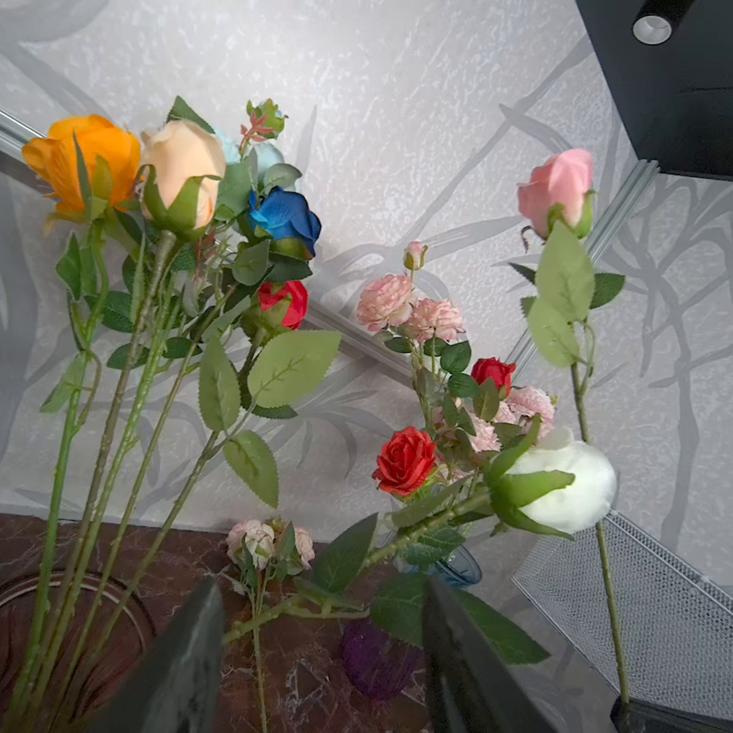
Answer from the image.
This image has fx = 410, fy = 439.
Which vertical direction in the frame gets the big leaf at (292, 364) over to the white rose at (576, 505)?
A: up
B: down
B
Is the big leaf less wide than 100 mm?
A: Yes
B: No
A
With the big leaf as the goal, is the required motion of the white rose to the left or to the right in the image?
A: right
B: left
B
